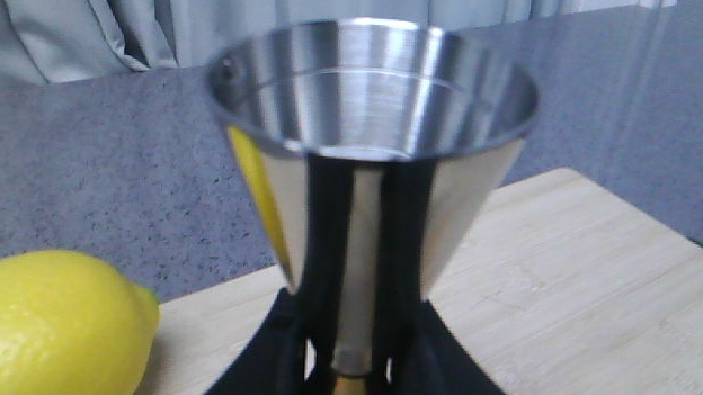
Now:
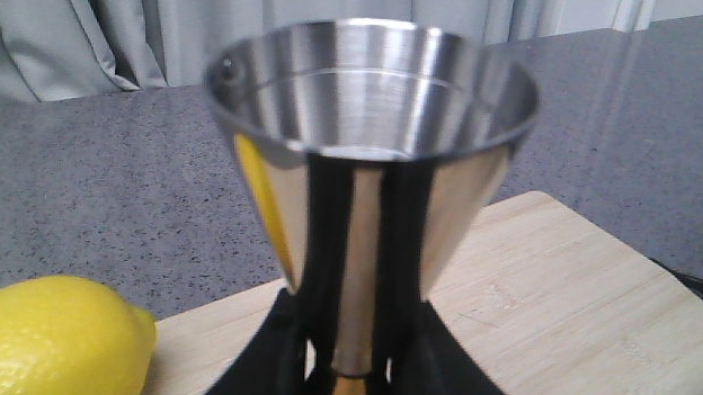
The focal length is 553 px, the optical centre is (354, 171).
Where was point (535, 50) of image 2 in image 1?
[558, 27]
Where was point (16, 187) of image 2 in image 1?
[22, 168]
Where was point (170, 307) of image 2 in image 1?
[178, 290]
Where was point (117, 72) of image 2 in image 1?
[127, 52]
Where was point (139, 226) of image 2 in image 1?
[147, 207]
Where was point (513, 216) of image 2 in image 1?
[538, 195]
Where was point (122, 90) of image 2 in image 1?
[131, 71]
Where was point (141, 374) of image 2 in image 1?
[142, 357]
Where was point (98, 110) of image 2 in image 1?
[107, 91]
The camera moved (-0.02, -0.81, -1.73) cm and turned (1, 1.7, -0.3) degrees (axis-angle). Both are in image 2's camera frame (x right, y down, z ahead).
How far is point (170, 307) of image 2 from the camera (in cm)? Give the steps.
In image 1: (178, 290)
Lens distortion: small
With the camera's turn undone = (178, 290) rotated by (-1, -1.7, 0.3) degrees = (158, 300)
Shift in x = 158 - 170 = -12 px
Pixels from centre = 158 - 354 = -196 px
Depth = (focal length · move right - pixels from centre · move ahead) / shift = (553 · (-0.02) - (-196) · (-1.73)) / (-12) = (-11.06 - 339.08) / (-12) = -350.14 / (-12) = 29.2 cm
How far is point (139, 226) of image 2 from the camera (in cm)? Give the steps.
In image 1: (147, 207)
Lens distortion: small
With the camera's turn undone = (147, 207) rotated by (-1, -1.7, 0.3) degrees = (128, 216)
Shift in x = 128 - 139 = -11 px
Pixels from centre = 128 - 354 = -226 px
Depth = (focal length · move right - pixels from centre · move ahead) / shift = (553 · (-0.02) - (-226) · (-1.73)) / (-11) = (-11.06 - 390.98) / (-11) = -402.04 / (-11) = 36.5 cm
